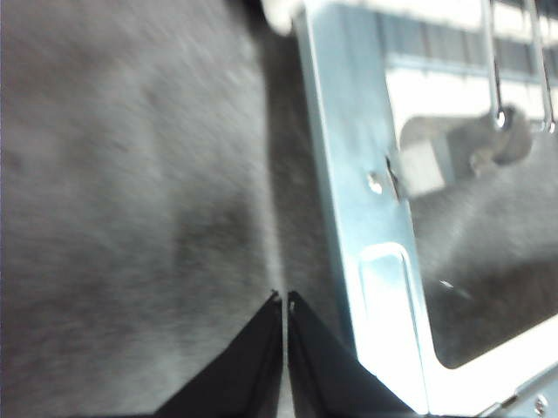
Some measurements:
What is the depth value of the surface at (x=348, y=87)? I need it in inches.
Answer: About 4.8 inches
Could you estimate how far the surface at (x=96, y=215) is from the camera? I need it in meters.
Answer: About 0.120 meters
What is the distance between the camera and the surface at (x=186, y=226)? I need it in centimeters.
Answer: About 13.3 centimeters
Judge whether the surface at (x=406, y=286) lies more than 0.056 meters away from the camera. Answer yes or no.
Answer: Yes
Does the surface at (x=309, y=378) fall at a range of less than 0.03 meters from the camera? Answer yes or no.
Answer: No
